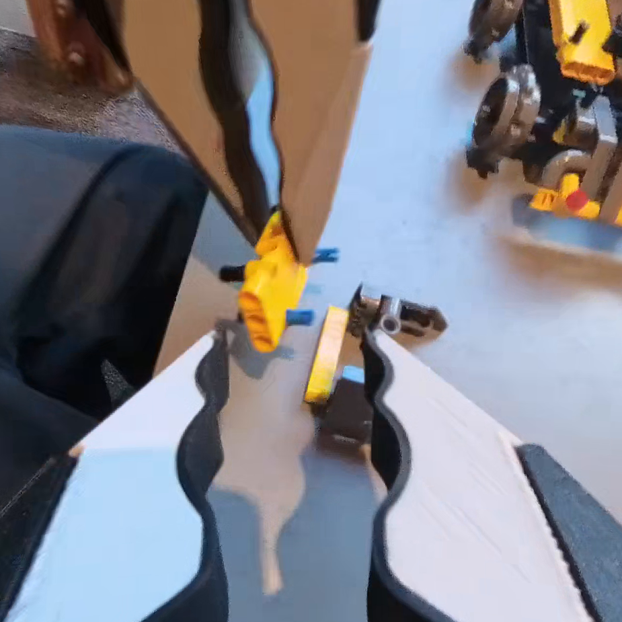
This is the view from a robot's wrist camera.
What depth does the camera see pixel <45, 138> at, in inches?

Around 16.4 in.

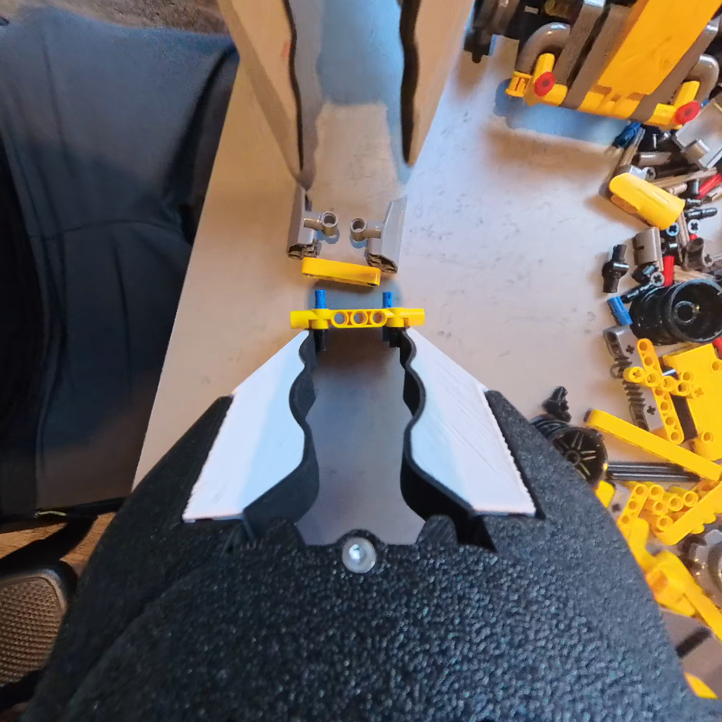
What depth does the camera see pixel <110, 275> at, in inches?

Around 9.9 in.

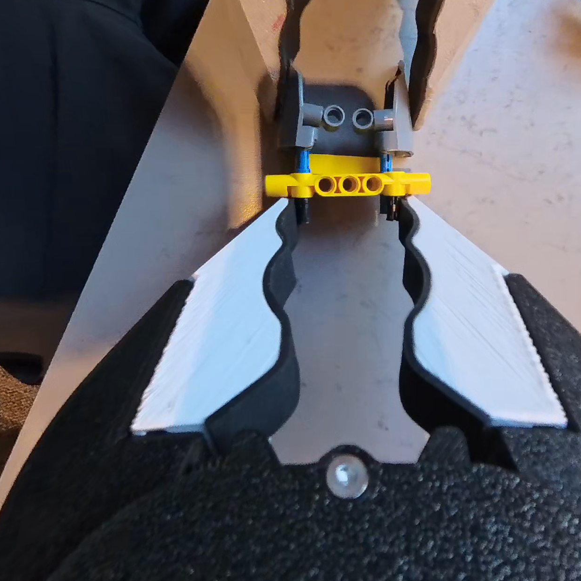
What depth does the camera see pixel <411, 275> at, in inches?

Around 4.0 in.

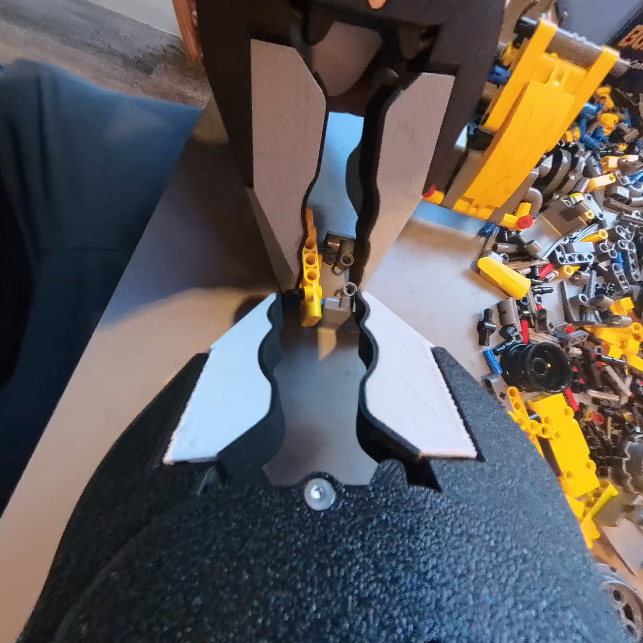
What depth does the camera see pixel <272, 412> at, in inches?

Around 2.8 in.

